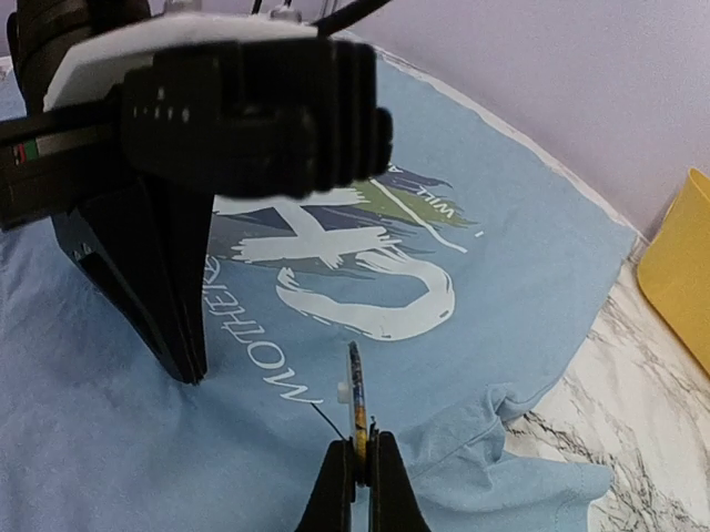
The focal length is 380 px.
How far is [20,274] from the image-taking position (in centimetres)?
15.7

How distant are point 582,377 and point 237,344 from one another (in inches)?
8.47

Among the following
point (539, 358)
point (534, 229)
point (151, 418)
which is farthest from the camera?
point (534, 229)

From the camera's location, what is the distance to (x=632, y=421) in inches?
7.66

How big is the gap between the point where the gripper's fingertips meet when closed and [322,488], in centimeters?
2.5

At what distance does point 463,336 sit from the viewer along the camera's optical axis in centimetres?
21.1

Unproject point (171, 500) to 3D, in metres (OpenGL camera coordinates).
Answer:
(-0.067, -0.091, -0.117)

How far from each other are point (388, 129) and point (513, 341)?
0.194 metres

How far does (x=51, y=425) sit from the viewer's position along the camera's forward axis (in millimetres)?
119

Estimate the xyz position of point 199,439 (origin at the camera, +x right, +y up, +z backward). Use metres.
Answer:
(-0.060, -0.072, -0.138)

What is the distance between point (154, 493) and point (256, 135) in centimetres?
14.2

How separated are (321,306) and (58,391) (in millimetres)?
139

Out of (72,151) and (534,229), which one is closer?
(72,151)

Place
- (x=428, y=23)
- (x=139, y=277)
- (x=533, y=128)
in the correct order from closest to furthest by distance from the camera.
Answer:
(x=139, y=277)
(x=533, y=128)
(x=428, y=23)

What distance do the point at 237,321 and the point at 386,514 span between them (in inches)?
5.31

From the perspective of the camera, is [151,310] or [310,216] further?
[310,216]

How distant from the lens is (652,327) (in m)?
0.270

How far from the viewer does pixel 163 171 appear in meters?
0.057

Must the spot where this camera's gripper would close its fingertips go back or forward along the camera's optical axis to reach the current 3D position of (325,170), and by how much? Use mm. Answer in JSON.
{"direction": "back", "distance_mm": 40}

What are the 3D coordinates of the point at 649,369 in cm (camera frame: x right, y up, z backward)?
(24.5, -8.6, -23.3)

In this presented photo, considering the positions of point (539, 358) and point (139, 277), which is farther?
point (539, 358)

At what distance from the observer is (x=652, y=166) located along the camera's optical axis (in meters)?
0.386

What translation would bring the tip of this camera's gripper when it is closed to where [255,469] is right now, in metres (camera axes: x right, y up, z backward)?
(-0.038, -0.031, -0.042)

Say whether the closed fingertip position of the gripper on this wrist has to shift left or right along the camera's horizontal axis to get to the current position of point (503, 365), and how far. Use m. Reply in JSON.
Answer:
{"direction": "right", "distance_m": 0.089}

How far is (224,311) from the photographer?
0.182 m

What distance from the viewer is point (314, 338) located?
187mm

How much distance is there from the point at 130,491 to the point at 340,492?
10.3cm
